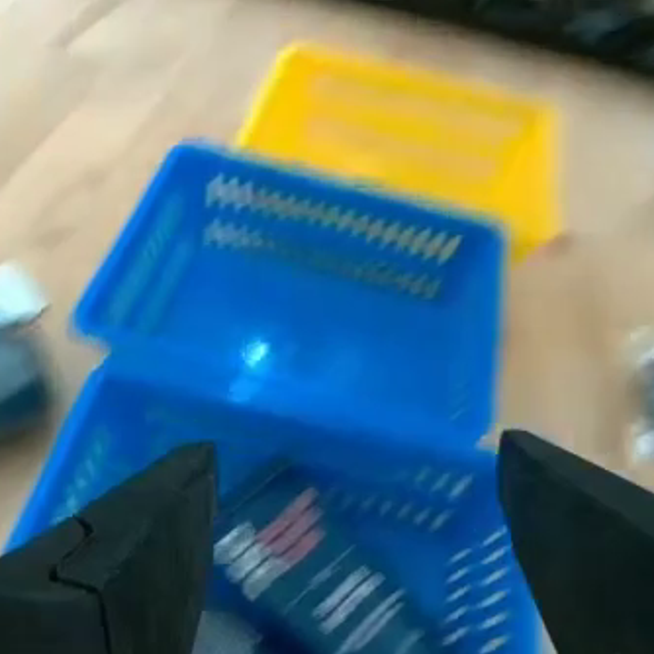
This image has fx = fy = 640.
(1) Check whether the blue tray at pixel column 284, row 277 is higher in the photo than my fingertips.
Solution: yes
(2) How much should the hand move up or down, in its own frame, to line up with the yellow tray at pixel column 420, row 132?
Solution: up by 0.045 metres
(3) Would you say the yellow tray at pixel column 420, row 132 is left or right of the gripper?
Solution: right
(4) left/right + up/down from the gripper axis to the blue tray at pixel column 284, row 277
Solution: left by 0.017 metres; down by 0.023 metres
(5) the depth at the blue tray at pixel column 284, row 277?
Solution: 0.322 metres
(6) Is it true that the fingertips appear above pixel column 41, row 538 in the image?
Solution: yes
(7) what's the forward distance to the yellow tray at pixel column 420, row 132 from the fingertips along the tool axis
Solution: 0.294 metres
